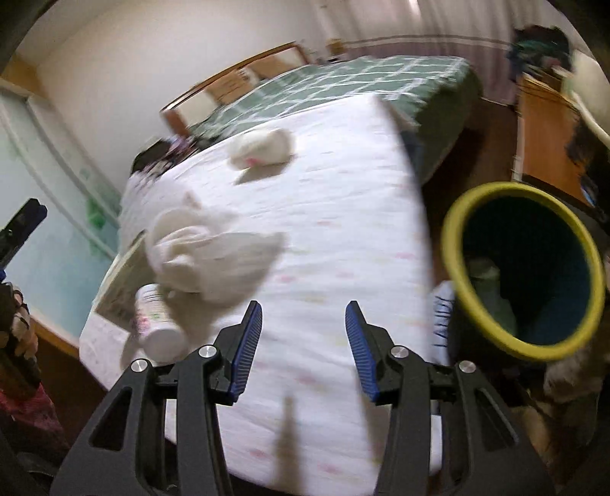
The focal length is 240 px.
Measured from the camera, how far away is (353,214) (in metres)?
0.225

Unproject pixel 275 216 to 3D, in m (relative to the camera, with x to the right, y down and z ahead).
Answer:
(-0.031, -0.039, 0.270)

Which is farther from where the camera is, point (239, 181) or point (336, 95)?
point (336, 95)

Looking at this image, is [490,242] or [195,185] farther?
[195,185]

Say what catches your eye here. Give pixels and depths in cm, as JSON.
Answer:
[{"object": "table", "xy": [343, 237], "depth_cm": 21.2}, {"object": "tissue pack", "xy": [263, 149], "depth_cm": 32.4}, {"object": "white bottle", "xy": [156, 324], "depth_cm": 17.4}]

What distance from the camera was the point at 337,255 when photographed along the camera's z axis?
0.202 m

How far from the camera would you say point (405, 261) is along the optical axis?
0.564 feet

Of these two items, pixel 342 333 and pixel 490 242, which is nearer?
pixel 342 333

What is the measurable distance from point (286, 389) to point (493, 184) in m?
0.339

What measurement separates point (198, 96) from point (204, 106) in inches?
5.34

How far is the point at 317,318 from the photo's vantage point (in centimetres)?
17.2

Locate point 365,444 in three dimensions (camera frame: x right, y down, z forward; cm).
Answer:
(3.8, 11.9, 10.2)

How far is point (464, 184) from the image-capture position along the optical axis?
1178mm

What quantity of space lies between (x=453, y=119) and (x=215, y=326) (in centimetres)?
148.1

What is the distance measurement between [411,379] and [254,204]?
0.284 metres

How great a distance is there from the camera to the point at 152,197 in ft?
0.789

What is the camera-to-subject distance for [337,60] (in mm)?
2498

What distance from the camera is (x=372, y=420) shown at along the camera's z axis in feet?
0.366
